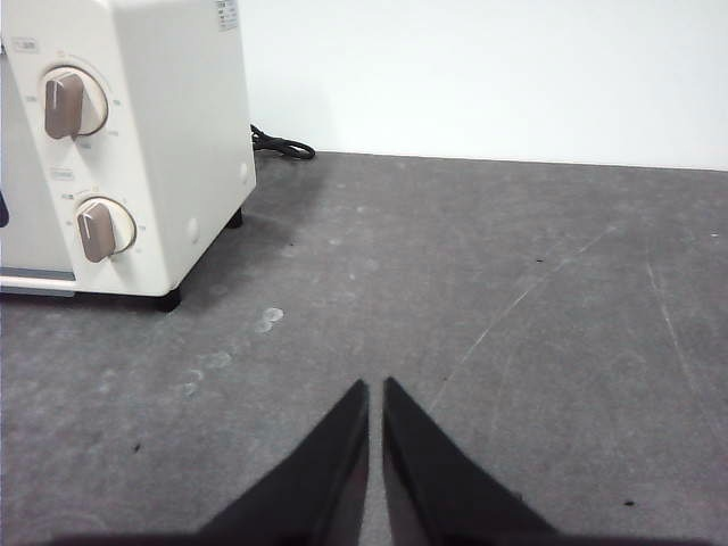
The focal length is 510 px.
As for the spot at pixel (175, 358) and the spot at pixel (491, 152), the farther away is the spot at pixel (491, 152).
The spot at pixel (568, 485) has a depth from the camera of 256 millimeters.
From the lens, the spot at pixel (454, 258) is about 456 millimeters away.
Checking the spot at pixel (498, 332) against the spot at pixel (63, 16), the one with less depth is the spot at pixel (63, 16).
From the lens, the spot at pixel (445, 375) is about 322 millimeters away.
